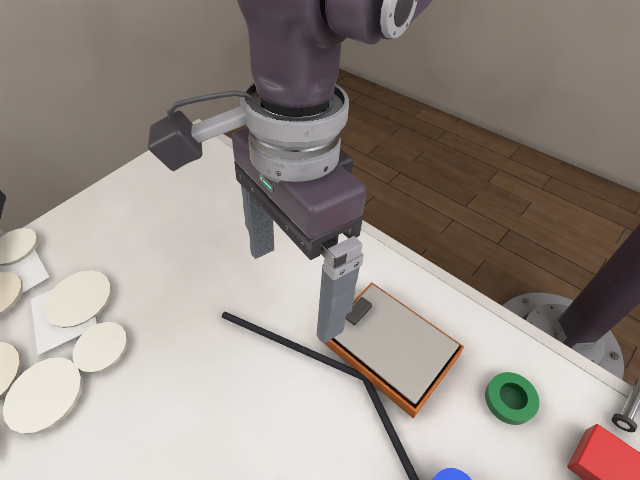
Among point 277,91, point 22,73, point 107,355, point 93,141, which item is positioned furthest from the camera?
point 93,141

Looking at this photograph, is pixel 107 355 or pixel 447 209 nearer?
pixel 107 355

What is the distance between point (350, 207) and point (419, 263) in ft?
1.13

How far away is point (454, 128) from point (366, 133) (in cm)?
41.3

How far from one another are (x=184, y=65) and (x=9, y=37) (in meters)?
0.61

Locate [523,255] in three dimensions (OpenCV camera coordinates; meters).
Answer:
(0.730, 0.056, 1.461)

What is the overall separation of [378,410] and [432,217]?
4.019ft

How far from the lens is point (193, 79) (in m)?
1.77

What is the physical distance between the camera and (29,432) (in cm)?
47.7

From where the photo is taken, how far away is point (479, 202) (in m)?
1.63

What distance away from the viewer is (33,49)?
1.29 m

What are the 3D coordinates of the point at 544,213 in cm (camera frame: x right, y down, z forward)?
(86.6, -10.2, 157.0)

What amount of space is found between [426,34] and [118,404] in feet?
6.10

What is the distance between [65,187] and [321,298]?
5.365 ft

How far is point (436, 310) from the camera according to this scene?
54.5cm

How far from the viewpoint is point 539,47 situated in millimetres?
1520

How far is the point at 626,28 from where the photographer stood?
4.289 feet

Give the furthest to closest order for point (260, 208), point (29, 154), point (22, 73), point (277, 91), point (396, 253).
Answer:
1. point (29, 154)
2. point (22, 73)
3. point (396, 253)
4. point (260, 208)
5. point (277, 91)

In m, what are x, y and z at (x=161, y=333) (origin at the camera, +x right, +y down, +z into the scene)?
(-0.216, 0.127, 0.554)

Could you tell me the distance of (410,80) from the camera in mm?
2020

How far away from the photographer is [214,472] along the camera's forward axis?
0.45m

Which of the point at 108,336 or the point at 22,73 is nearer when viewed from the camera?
the point at 108,336

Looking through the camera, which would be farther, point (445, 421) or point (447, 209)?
point (447, 209)
